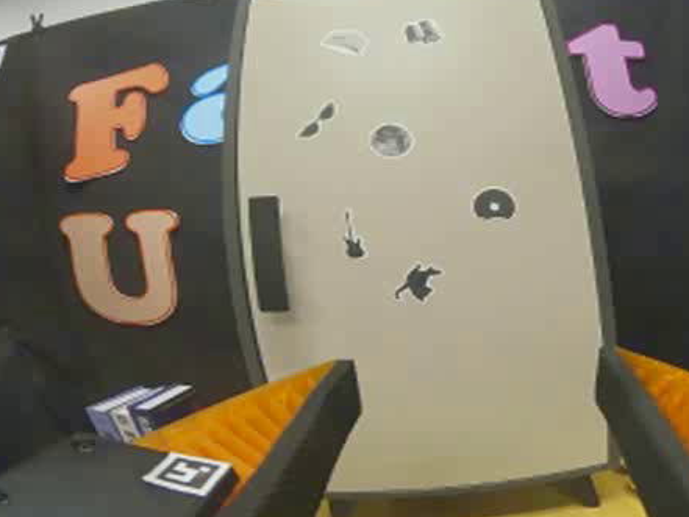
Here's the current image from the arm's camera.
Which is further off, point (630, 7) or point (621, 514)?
point (630, 7)
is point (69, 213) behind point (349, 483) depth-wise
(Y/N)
Y
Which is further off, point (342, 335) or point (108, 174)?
point (108, 174)
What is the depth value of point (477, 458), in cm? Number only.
52
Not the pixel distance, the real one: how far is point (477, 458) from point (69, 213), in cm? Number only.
102
